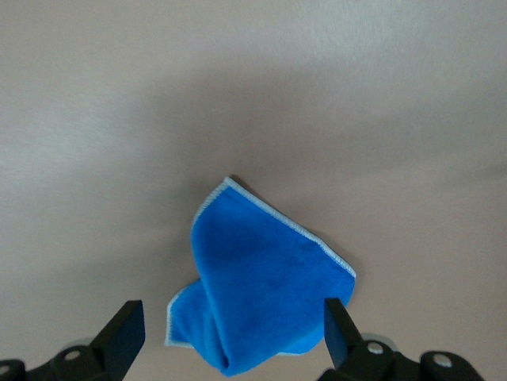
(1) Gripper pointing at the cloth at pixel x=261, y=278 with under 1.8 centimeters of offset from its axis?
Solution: no
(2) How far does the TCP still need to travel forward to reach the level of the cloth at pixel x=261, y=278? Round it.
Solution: 0.09 meters
